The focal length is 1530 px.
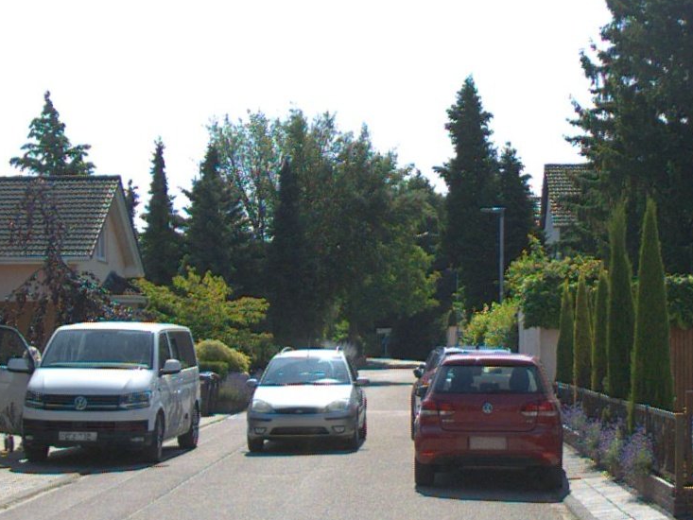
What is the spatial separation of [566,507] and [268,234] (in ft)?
159

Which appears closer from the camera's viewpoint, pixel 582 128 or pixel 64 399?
pixel 64 399

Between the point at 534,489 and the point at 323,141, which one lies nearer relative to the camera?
the point at 534,489

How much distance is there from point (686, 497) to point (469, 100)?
56.3 metres

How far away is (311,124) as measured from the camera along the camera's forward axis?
233 ft

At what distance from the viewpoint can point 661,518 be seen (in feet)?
45.4

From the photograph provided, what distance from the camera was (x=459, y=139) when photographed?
69.5 m

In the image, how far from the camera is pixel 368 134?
222ft

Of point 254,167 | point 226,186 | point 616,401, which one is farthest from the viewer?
point 254,167

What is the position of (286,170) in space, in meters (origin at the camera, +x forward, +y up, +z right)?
(64.07, 3.54, -2.47)

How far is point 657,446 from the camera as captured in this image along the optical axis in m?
15.6

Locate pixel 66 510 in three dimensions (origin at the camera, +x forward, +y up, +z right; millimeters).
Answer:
(15691, -2439, -2856)

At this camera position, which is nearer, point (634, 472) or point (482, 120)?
point (634, 472)

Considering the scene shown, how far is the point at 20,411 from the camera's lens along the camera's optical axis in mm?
22590

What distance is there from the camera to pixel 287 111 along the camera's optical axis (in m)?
66.4

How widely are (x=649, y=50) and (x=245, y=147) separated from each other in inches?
764

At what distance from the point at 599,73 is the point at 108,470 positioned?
4061cm

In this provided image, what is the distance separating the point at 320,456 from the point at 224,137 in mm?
47122

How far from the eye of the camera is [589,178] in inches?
2526

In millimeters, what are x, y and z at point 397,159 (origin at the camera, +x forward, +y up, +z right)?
(68289, 4275, 2284)

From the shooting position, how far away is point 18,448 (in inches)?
945

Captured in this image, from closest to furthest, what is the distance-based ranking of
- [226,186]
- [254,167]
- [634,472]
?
[634,472] → [226,186] → [254,167]

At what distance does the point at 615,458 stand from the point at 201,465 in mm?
6029
